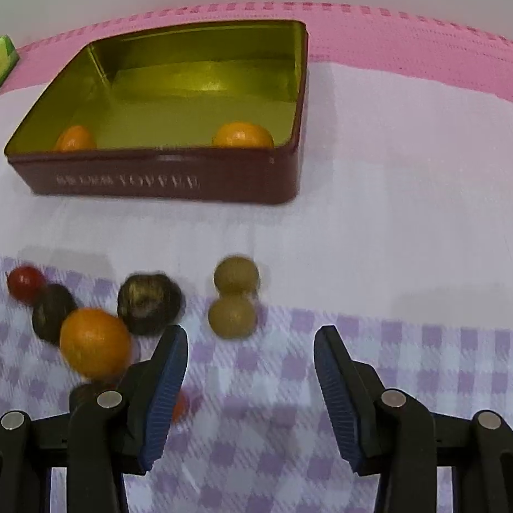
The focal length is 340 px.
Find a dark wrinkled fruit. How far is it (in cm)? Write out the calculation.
Position in the image: (149, 299)
Edge pixels: (150, 274), (150, 335)
Apparent span = 335 - 274 = 61 px
Physical span: about 3.4 cm
Depth = focal length * physical span / apparent span = 340 * 3.4 / 61 = 19.0 cm
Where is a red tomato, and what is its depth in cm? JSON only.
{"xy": [26, 281], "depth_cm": 19.3}
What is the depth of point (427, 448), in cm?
5.6
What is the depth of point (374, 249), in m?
0.20
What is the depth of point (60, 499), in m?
0.14
